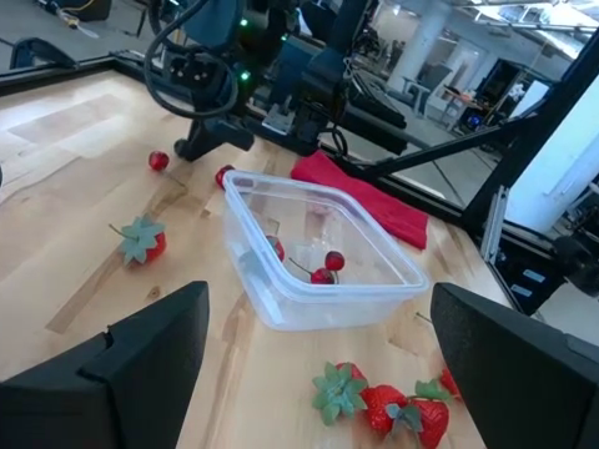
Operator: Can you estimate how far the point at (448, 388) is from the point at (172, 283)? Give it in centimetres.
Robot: ~26.2 cm
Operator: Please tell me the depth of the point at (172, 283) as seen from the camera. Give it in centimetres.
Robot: ~33.2 cm
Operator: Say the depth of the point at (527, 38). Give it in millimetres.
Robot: ~3449 mm
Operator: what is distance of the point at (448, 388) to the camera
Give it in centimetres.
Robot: ~36.7 cm
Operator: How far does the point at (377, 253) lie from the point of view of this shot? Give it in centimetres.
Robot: ~43.9 cm
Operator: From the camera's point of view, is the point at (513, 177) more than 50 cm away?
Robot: Yep
